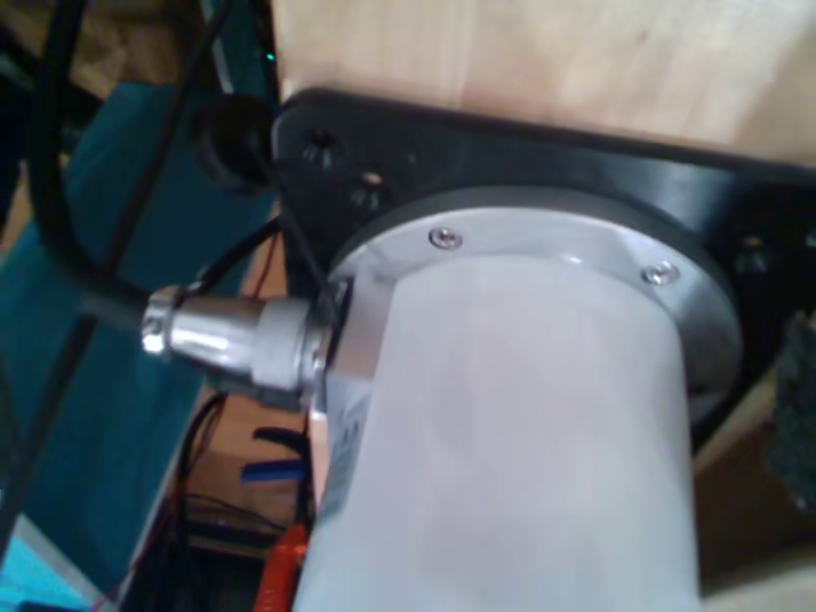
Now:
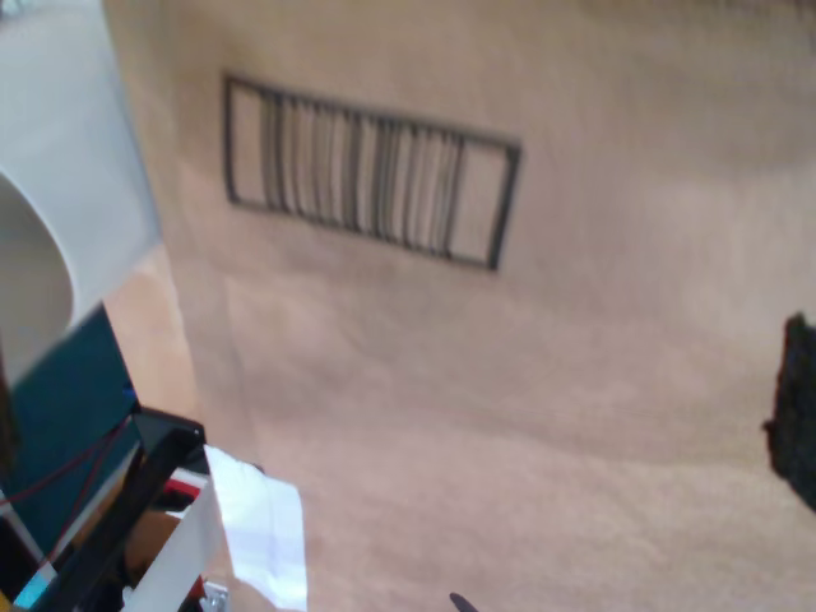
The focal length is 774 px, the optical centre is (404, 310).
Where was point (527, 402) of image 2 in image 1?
out of view
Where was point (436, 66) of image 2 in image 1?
out of view
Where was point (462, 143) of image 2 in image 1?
out of view
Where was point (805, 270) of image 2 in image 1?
out of view
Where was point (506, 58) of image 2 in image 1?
out of view
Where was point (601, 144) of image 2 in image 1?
out of view
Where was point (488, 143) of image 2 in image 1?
out of view
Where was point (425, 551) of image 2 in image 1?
out of view
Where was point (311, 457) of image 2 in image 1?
out of view
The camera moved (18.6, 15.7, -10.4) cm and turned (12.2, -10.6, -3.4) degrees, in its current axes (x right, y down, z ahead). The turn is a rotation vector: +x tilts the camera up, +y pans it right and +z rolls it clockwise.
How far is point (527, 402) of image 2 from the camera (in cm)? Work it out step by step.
Same point in image 1: out of view, so can't triangulate
Depth by eye ≈ 26.4 cm
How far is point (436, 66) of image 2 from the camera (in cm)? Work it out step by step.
Same point in image 1: out of view, so can't triangulate
Depth by eye ≈ 20.0 cm
